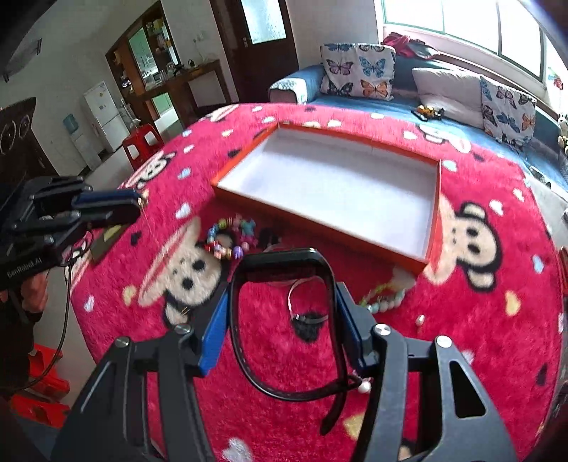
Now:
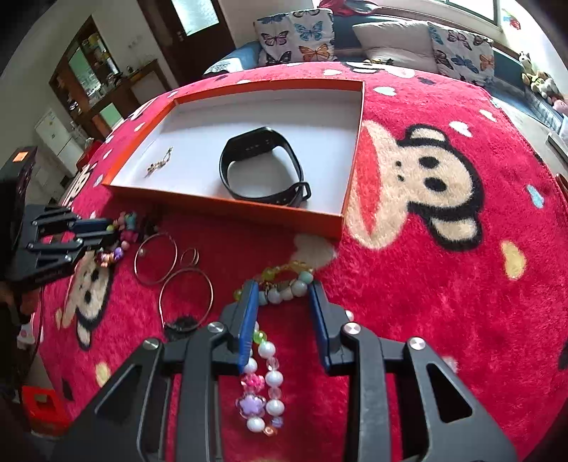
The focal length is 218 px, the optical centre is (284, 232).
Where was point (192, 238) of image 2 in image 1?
hidden
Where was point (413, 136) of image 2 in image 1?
[465, 210]
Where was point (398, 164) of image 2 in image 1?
[454, 230]
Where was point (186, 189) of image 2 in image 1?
[306, 214]
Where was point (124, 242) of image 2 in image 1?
[245, 245]
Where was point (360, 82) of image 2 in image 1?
[438, 161]
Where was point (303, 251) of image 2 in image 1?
[397, 278]
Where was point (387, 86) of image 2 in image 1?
[451, 160]
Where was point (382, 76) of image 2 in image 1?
[447, 148]
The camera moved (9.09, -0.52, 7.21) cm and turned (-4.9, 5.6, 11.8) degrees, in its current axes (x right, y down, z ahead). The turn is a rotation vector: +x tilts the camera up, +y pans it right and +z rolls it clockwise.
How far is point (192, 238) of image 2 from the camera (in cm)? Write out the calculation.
Match in image 1: hidden, so can't triangulate
Estimated depth ≈ 16.6 cm
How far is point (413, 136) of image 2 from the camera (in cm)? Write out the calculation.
Match in image 1: (465, 210)
Lens distortion: too large to triangulate
Estimated depth ≈ 17.3 cm
